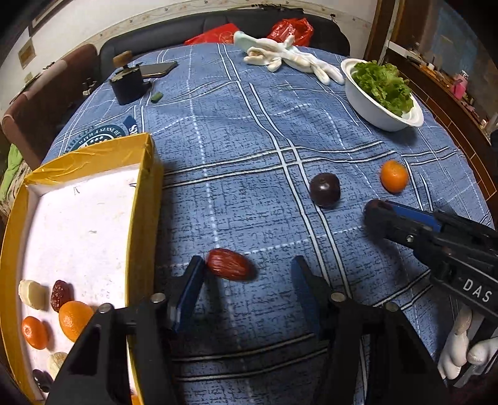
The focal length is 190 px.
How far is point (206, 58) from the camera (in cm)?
31.4
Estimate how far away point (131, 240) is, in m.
0.093
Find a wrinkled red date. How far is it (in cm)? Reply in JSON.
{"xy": [229, 264], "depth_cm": 11.5}
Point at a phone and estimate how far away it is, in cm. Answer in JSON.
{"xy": [159, 69], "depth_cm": 29.2}
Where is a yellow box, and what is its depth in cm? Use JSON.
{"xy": [146, 193], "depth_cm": 12.1}
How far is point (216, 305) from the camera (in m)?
0.115
